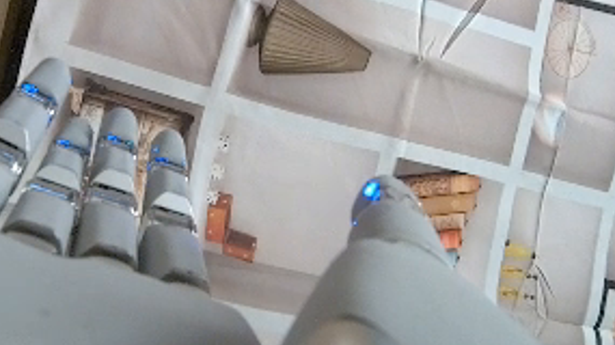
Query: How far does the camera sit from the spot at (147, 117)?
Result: Its depth is about 0.444 metres.
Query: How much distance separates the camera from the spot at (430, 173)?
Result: Roughly 0.574 metres from the viewpoint.
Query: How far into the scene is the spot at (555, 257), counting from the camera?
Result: Approximately 0.641 metres.
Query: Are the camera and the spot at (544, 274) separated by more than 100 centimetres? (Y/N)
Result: N
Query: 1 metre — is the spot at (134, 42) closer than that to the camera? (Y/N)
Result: Y
